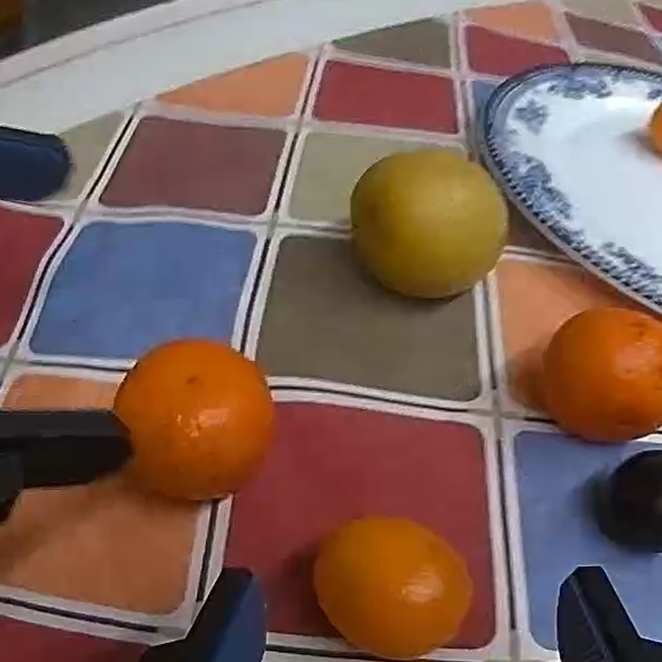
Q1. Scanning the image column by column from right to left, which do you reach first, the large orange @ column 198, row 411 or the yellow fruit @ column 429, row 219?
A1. The yellow fruit

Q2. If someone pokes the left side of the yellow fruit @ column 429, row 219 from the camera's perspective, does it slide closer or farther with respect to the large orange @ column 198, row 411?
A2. Farther

